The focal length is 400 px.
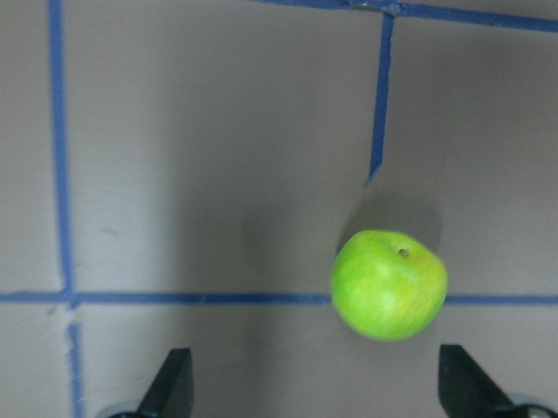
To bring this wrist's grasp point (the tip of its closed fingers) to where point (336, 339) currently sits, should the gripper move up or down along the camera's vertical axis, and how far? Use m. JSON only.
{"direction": "down", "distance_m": 0.053}

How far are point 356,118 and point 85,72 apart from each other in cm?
20.6

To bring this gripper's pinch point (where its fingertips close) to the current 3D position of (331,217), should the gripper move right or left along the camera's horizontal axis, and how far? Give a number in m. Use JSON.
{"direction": "right", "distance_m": 0.029}

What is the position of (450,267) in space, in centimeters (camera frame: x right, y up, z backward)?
(14.6, -4.9, -34.9)

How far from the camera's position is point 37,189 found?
304 mm

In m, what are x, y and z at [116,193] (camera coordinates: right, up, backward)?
(-0.127, 0.013, -0.310)

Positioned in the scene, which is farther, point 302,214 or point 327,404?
point 327,404

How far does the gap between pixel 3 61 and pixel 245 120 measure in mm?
177

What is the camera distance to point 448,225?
1.126 ft

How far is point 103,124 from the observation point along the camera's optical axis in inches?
11.87

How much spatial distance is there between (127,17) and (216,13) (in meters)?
0.064

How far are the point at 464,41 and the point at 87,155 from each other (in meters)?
0.306

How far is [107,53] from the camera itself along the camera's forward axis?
0.294 m

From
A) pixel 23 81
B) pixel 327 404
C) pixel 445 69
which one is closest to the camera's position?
pixel 23 81

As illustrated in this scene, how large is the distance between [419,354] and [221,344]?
175 mm

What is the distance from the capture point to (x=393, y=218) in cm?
33.7

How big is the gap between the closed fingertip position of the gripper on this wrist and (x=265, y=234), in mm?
174

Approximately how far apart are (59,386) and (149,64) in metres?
0.268

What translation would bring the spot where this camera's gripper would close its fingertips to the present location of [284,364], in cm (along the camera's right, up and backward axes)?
(-1.0, -7.5, -18.7)

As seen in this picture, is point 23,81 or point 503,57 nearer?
point 23,81

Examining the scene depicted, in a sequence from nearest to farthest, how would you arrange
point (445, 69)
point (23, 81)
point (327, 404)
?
1. point (23, 81)
2. point (445, 69)
3. point (327, 404)

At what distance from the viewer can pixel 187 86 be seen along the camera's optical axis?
0.997ft

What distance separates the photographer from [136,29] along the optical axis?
11.57 inches

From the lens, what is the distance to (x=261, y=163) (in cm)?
31.8

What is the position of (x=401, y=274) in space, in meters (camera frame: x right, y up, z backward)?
(0.082, -0.044, -0.276)

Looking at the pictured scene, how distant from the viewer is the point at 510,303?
0.361 meters
